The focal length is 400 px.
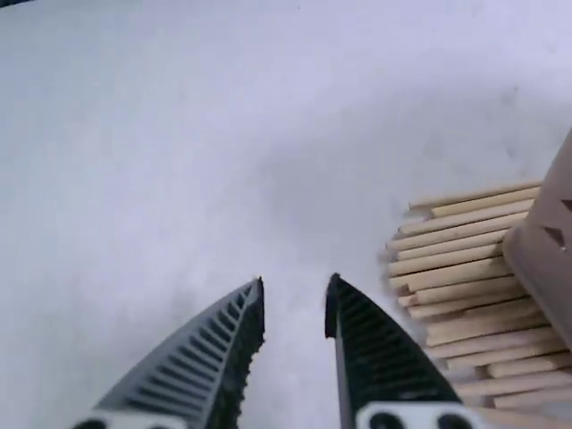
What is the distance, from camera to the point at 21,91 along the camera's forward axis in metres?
0.290

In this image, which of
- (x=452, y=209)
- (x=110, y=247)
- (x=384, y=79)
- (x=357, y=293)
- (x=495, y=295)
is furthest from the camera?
(x=384, y=79)

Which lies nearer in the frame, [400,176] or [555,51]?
[400,176]

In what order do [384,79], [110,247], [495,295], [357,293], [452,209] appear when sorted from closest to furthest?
[357,293] → [495,295] → [452,209] → [110,247] → [384,79]

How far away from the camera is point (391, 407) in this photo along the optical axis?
7.9 cm

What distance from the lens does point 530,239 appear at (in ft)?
0.484

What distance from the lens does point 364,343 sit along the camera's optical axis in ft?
0.329

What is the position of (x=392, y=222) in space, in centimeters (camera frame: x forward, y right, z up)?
(19.1, 5.0, -0.4)

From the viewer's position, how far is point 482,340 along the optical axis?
0.154 meters

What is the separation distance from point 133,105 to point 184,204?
9.1cm

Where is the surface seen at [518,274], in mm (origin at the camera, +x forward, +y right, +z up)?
(158, 90, -23)

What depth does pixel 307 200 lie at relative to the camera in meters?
0.206

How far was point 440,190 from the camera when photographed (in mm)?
196

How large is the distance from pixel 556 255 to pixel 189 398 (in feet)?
0.411

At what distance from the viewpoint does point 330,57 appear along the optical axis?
0.257 meters

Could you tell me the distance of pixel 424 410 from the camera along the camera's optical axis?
0.256ft

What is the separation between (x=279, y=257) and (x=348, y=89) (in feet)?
0.372

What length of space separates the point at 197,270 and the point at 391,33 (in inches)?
7.51

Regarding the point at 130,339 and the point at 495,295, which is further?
the point at 130,339

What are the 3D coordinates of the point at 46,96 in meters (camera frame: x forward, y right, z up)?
(0.282, -0.167, 0.083)

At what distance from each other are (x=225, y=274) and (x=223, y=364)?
0.331 ft

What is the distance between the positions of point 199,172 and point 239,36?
116 mm
